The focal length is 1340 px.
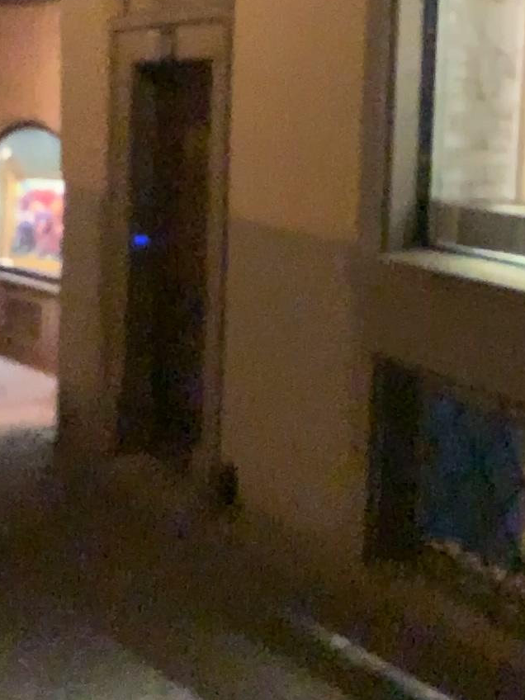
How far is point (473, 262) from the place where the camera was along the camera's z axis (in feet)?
15.0

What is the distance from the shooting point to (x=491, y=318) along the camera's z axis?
14.6 ft

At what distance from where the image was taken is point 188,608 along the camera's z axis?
511 centimetres

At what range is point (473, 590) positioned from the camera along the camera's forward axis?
16.0 feet

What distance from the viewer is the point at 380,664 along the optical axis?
457 cm

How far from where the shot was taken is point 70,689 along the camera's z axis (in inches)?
174
